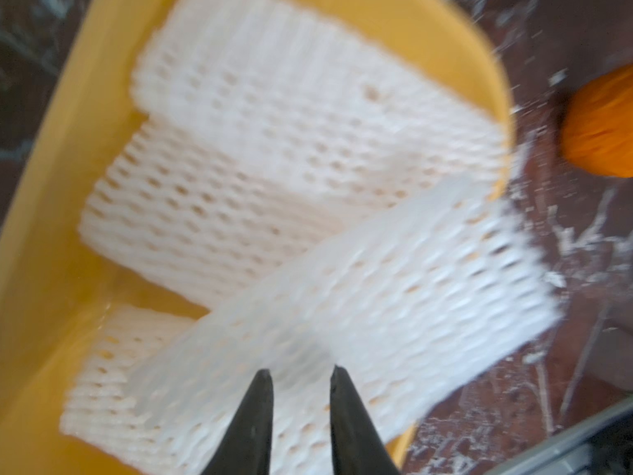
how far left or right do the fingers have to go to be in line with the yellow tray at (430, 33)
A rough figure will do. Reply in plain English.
Estimate: 5 centimeters to the right.
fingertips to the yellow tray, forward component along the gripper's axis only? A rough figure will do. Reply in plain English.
The yellow tray: 8 centimeters.
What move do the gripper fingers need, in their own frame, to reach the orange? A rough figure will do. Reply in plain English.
To get to the orange: 22 centimeters to the right, 6 centimeters up and 14 centimeters forward.
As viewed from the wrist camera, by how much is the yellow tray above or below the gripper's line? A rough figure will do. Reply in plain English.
Offset is 10 centimeters up.
